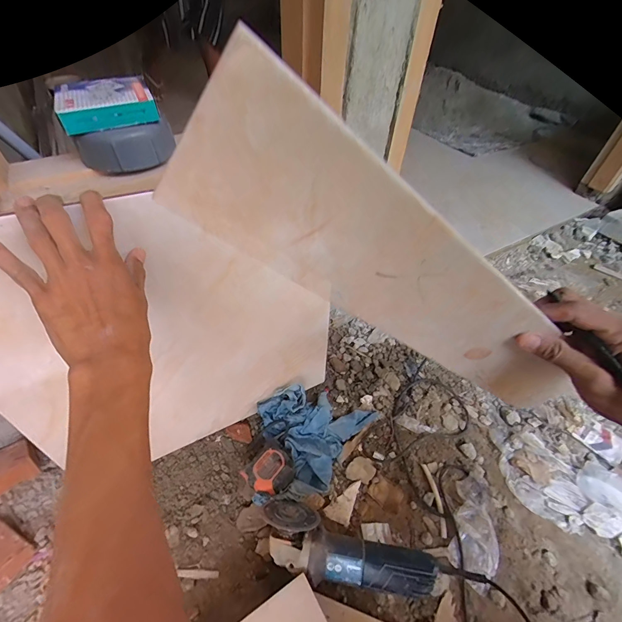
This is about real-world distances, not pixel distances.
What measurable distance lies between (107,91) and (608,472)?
3.587 feet

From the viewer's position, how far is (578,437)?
0.75 metres

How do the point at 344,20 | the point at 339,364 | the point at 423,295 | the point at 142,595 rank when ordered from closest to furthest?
the point at 142,595 → the point at 423,295 → the point at 344,20 → the point at 339,364

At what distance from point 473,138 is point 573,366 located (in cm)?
230.4

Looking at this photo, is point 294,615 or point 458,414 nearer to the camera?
point 294,615

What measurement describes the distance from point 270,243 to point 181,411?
1.615 feet

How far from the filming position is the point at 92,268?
0.29 m

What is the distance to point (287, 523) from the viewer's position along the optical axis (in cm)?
51.5

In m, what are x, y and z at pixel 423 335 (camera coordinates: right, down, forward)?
(0.106, 0.023, 0.308)

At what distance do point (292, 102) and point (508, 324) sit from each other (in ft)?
0.86

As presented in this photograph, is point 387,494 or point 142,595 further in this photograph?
point 387,494

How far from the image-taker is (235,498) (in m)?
0.62

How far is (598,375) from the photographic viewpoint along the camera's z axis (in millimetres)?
286

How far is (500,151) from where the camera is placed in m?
2.10

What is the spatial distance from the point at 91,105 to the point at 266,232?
0.33 metres

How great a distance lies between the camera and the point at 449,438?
28.30 inches

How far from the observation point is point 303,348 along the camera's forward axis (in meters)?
0.65

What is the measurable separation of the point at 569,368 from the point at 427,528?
0.47 m

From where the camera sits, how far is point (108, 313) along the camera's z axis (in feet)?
0.93

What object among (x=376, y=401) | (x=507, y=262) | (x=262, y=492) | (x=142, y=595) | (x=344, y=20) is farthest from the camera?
(x=507, y=262)

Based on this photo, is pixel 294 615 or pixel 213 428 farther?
pixel 213 428

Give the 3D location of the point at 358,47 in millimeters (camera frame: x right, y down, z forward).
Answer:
(66, -370, 459)

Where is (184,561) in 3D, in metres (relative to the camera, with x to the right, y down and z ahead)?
(-0.213, 0.420, 0.549)
